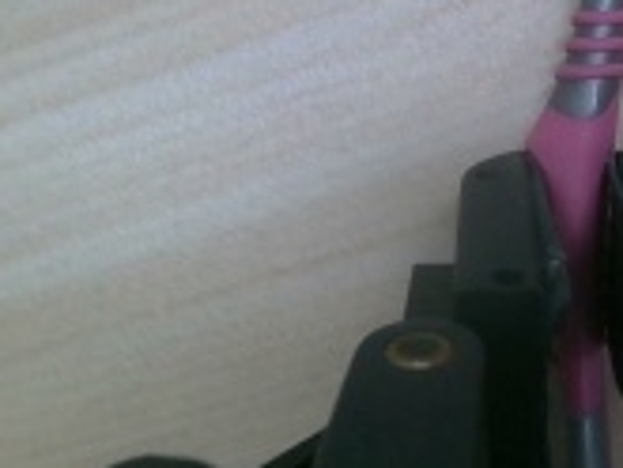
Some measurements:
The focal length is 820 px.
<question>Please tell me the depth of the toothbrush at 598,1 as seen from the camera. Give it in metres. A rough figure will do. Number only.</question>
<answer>0.10</answer>
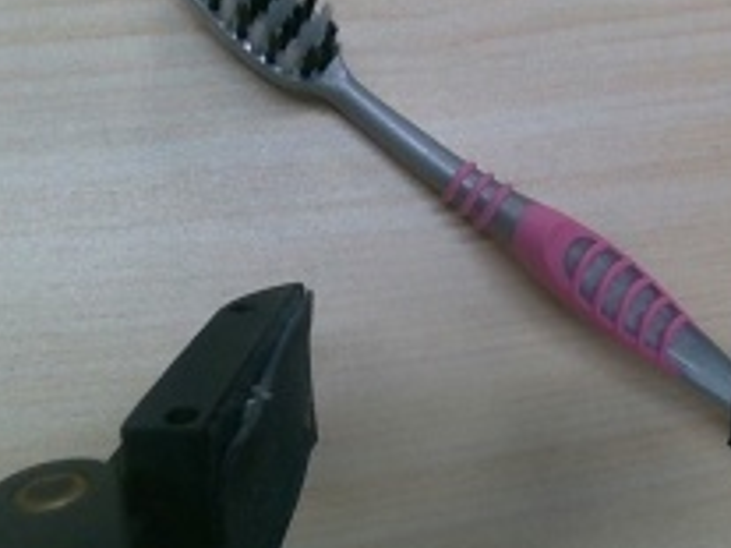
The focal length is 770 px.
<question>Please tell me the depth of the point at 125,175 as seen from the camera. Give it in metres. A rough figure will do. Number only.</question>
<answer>0.13</answer>
